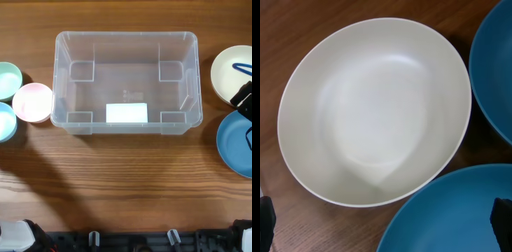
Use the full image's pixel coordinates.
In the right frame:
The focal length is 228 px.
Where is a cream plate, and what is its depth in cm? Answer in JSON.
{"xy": [377, 113], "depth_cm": 27.2}
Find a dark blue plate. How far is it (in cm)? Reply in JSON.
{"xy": [464, 213], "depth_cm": 20.6}
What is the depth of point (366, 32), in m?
0.274
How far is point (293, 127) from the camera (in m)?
0.254
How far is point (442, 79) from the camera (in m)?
0.244
